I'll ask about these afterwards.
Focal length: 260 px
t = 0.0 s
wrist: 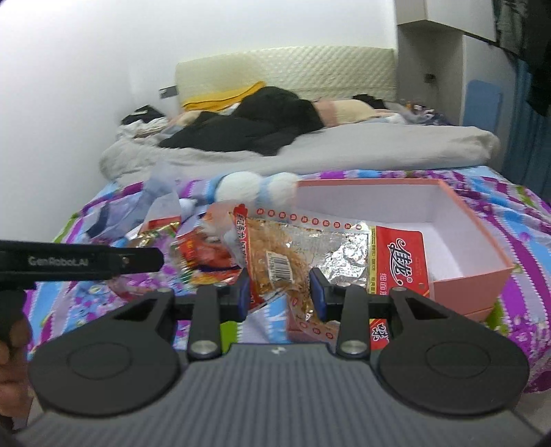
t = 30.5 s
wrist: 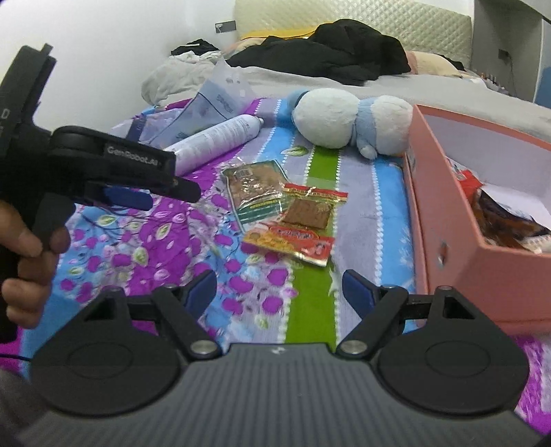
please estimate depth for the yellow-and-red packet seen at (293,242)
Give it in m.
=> 0.27
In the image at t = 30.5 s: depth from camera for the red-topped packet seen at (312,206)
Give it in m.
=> 0.34
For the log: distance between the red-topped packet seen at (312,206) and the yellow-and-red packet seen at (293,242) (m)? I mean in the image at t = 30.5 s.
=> 0.08
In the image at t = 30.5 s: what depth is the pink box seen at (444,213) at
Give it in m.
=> 0.19
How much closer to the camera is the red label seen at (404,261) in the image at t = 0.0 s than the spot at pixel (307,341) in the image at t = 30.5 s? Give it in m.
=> 0.03
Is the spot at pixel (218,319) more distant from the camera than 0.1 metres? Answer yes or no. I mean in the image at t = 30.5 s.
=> yes
